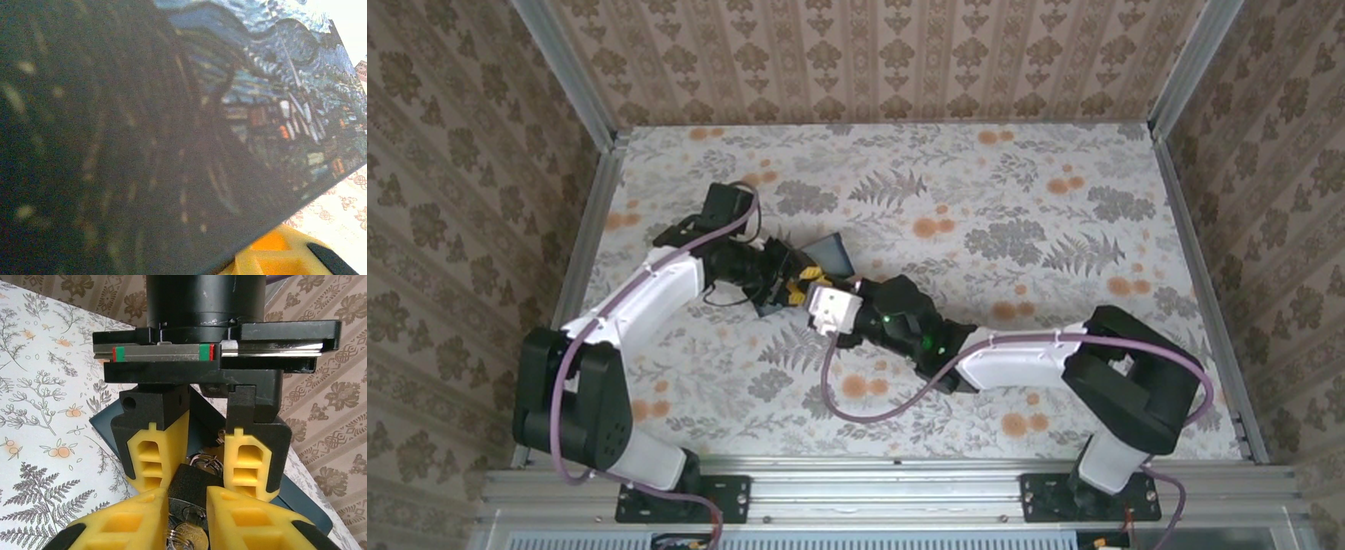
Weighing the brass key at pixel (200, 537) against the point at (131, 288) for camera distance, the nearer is the brass key at pixel (200, 537).
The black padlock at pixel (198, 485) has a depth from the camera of 4.3 inches.
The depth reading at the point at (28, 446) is 8.8 inches.
